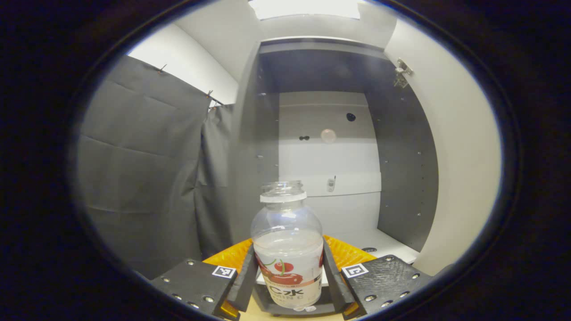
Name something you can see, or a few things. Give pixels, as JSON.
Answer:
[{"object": "clear bottle", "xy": [289, 249]}, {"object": "cabinet", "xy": [330, 146]}]

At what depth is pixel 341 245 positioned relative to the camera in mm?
96

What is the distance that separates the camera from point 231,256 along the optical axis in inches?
3.45

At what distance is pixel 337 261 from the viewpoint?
0.079 m
